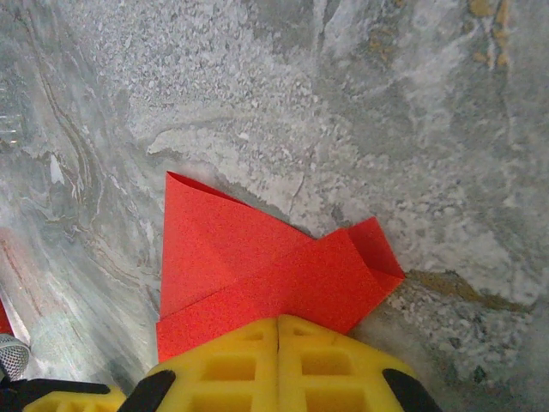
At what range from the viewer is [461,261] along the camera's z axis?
2.42 inches

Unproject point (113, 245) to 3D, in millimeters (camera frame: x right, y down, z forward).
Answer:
(-79, 19, 162)

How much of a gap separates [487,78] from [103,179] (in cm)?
15.4

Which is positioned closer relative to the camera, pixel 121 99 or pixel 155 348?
pixel 121 99

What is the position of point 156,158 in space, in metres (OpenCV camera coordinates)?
(-0.044, -0.018, 0.123)

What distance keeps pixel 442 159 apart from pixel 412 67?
0.058 feet

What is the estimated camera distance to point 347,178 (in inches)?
2.90

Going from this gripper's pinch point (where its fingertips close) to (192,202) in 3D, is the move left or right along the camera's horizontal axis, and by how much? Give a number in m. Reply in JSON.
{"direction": "left", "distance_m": 0.028}

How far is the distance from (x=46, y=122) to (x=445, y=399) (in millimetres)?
227

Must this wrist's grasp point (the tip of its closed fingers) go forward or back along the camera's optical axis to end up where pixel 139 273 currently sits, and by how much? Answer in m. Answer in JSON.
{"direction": "forward", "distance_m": 0.056}

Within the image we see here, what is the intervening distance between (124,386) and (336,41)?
0.677 feet

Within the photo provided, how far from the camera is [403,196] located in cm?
6.6

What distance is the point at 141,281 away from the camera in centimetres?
14.9

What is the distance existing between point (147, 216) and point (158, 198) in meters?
0.013

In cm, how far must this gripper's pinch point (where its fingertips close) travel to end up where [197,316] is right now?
3.7

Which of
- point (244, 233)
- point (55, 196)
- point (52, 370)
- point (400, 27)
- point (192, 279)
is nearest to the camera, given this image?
point (400, 27)

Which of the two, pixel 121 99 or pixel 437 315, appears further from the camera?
pixel 121 99

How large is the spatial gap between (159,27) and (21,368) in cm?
39.6

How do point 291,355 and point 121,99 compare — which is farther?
point 121,99

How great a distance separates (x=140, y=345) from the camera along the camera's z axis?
163mm

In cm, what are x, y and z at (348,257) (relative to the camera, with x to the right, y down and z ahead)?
(1.6, 1.2, 7.5)

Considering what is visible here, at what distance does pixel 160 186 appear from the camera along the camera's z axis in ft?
0.408

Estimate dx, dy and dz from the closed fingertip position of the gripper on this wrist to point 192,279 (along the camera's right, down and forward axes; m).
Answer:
(-0.030, -0.010, 0.024)

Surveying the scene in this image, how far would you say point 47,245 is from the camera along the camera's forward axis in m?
0.237

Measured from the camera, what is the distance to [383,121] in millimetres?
66

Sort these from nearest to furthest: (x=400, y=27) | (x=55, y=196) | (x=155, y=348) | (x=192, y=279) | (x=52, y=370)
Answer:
(x=400, y=27)
(x=192, y=279)
(x=155, y=348)
(x=55, y=196)
(x=52, y=370)

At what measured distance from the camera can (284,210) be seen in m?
0.087
